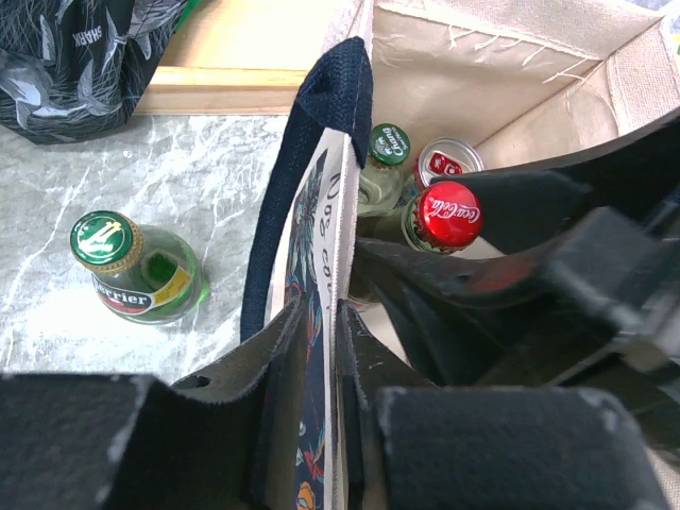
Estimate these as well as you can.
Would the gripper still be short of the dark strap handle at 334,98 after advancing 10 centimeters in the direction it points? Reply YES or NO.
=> NO
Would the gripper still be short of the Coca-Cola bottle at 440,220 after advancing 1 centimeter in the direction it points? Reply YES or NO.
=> YES
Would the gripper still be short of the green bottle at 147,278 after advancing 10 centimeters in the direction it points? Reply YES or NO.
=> NO
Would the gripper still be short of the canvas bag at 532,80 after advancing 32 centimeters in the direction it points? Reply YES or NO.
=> NO
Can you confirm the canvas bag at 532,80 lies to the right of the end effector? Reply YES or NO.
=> YES
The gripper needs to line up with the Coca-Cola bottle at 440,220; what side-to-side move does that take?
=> 1.7 inches right, approximately.
